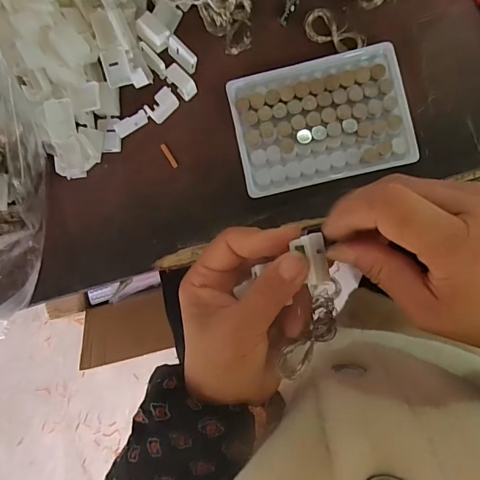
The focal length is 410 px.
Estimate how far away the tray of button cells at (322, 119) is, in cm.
31.7
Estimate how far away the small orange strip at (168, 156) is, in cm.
33.6
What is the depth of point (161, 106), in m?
0.326
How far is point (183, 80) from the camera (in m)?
0.321
